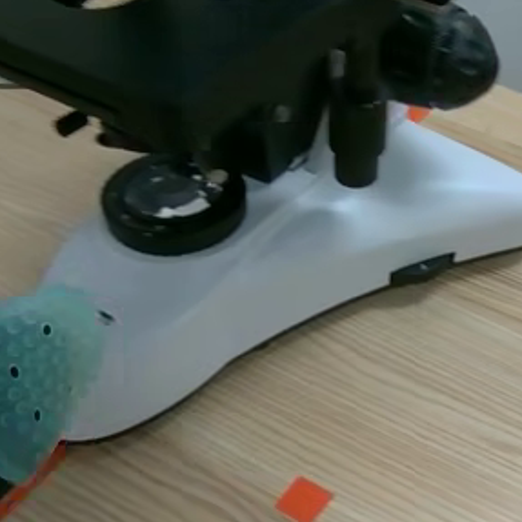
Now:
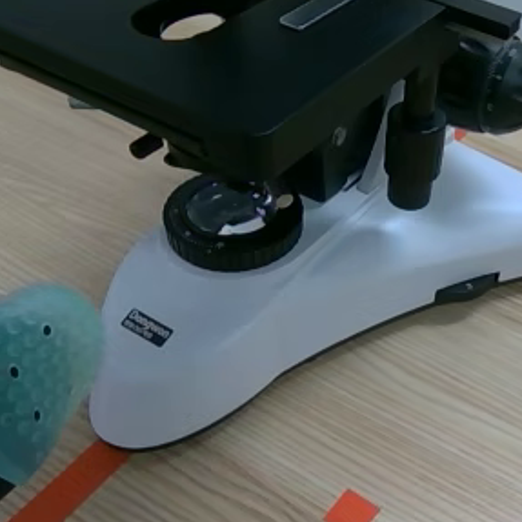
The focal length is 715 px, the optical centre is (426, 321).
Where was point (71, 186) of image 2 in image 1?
[14, 175]
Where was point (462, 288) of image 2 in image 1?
[417, 269]
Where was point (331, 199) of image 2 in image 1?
[277, 179]
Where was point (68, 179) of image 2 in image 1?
[10, 168]
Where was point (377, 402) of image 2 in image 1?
[331, 387]
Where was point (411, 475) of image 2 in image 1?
[367, 460]
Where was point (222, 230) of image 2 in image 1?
[162, 212]
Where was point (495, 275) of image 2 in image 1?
[451, 255]
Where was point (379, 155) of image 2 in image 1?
[324, 133]
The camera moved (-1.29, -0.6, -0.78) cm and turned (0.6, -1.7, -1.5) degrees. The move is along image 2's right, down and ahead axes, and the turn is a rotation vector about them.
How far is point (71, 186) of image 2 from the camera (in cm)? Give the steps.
In image 1: (14, 175)
Lens distortion: too large to triangulate
Estimated depth ≈ 46.0 cm
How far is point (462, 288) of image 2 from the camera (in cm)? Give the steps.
In image 1: (417, 269)
Lens distortion: small
Corrected for the turn = (417, 269) rotated by (-0.6, 1.7, 1.5) degrees = (439, 277)
Shift in x = 439 - 462 = -23 px
Pixels from centre = 439 - 426 = 13 px
Depth = (focal length × move right - pixels from centre × move ahead) / shift = (715 × (-1.29) - 13 × (-0.78)) / (-23) = (-922.35 - (-10.14)) / (-23) = -912.21 / (-23) = 39.7 cm
